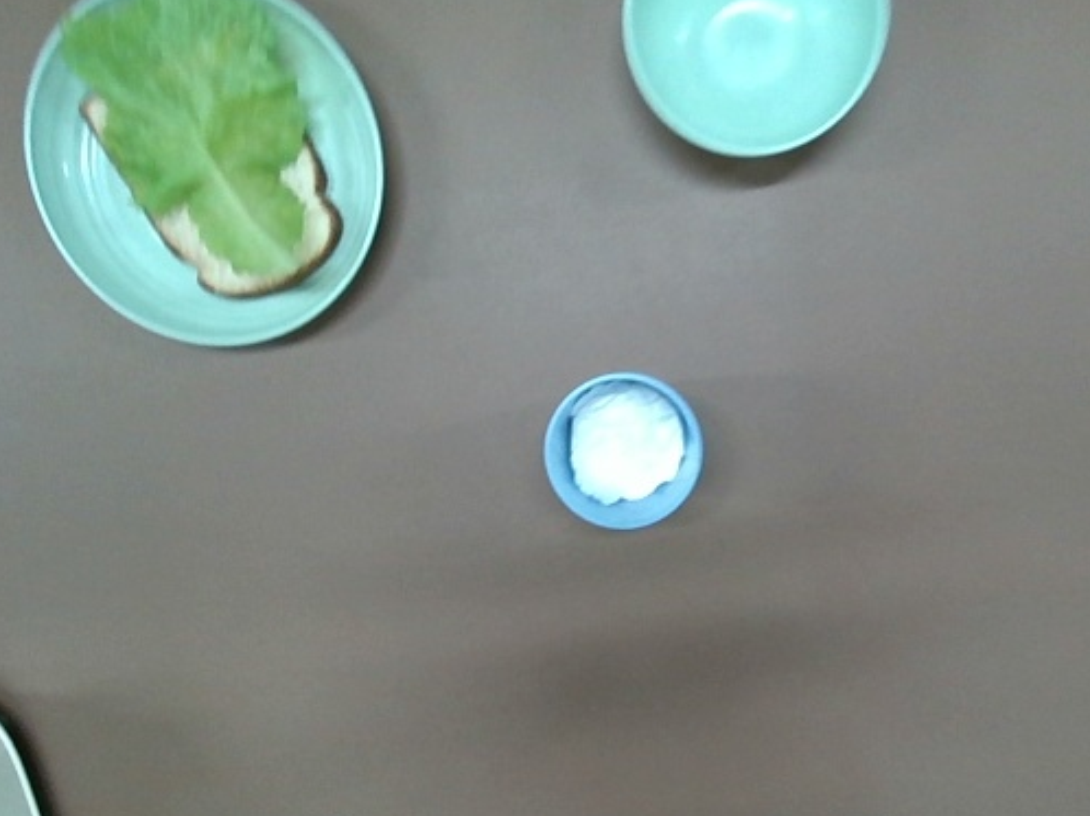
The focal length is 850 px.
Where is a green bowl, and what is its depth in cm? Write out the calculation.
Location: (747, 68)
Edge pixels: (631, 72), (874, 72)
Span in the image = 874 - 631 = 243 px
Actual span: about 12.6 cm
Depth = focal length * actual span / span in the image = 850 * 12.6 / 243 = 44.1 cm
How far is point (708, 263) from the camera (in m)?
0.508
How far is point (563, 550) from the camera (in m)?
0.543
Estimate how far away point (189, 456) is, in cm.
52.9
